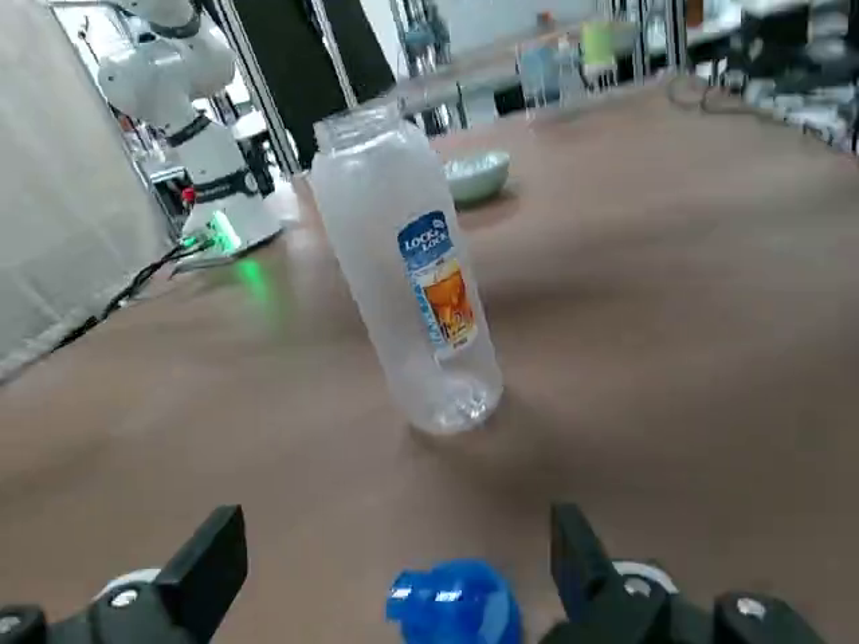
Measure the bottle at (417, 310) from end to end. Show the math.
True size: about 24.2 cm
Edges: (357, 110), (454, 432)
Size in pixels = sqrt((454 - 357)^2 + (432 - 110)^2) = 336 px
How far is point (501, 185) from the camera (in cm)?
88.8
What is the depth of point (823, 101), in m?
0.797
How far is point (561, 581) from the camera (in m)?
0.127
